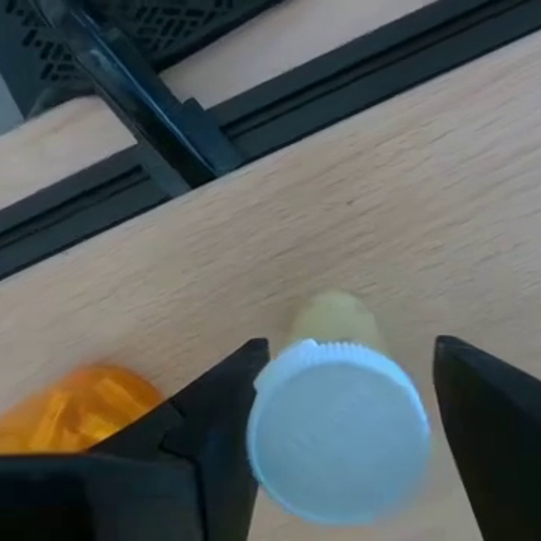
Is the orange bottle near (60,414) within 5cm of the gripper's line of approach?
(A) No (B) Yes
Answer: (A) No
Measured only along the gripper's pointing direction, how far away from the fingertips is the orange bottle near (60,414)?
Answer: 0.5in
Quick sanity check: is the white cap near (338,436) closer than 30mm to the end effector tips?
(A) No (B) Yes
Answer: (A) No
